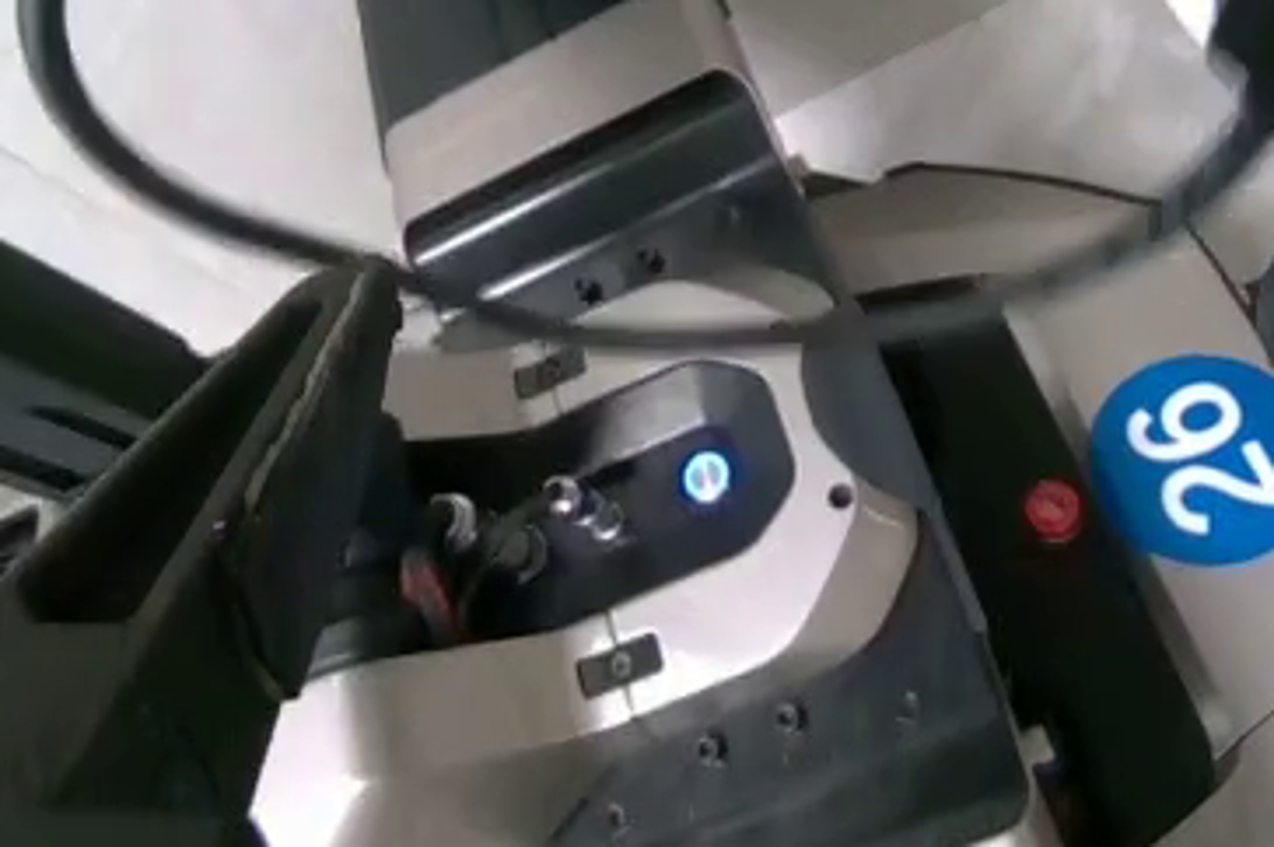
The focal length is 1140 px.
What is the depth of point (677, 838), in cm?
35.8
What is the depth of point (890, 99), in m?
0.951
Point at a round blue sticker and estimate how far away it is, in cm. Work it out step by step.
Location: (1202, 442)
Edges: (1156, 366), (1251, 557)
Apparent size = sqrt((1251 - 1156)^2 + (557 - 366)^2) = 213 px
Physical size ≈ 9.5 cm
Depth = focal length * physical size / apparent size = 1140 * 9.5 / 213 = 50.8 cm
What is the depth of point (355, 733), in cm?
33.3
